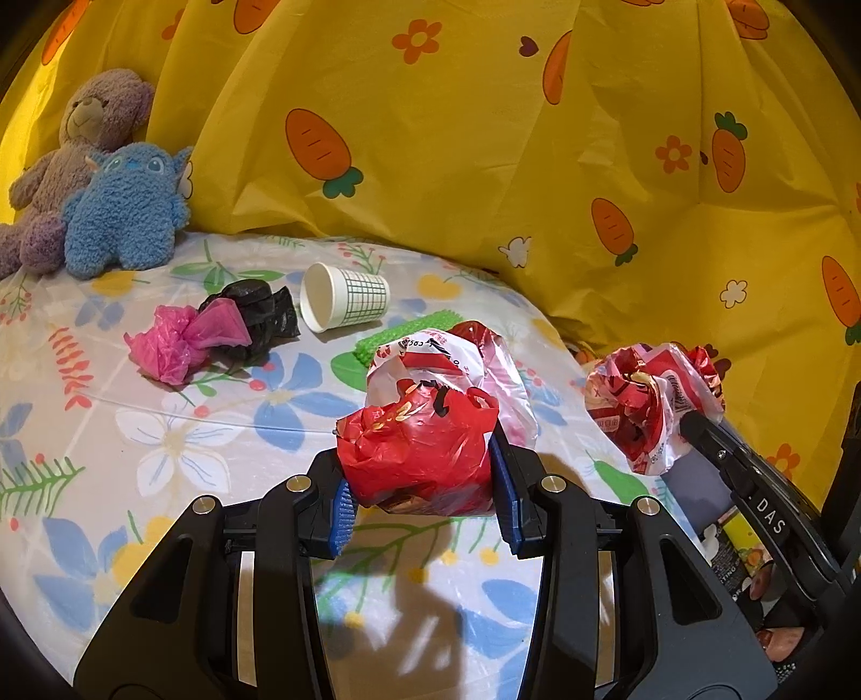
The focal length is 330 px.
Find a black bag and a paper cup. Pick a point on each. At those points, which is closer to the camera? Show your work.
Black bag: at (261, 313), depth ≈ 22.0 cm
Paper cup: at (345, 305), depth ≈ 29.8 cm
Comparison: 22.0 < 29.8
Answer: black bag
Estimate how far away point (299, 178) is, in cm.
43.3
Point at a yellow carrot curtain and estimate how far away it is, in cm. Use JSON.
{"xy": [485, 162], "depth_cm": 39.5}
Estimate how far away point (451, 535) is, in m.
0.188
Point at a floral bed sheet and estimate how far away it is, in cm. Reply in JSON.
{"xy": [178, 447], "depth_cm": 16.4}
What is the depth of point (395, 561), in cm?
16.2
